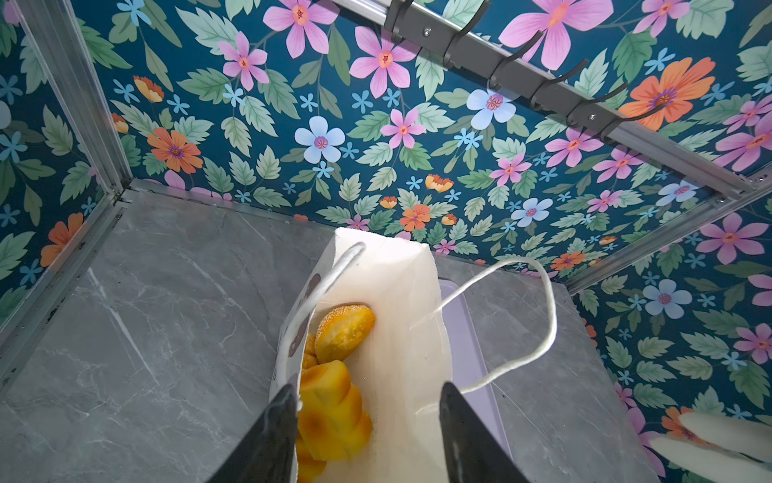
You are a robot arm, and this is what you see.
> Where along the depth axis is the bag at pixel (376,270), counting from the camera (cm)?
30.8
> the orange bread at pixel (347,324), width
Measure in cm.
5.1
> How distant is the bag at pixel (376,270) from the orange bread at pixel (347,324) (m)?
0.071
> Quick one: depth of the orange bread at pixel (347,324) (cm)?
32.0
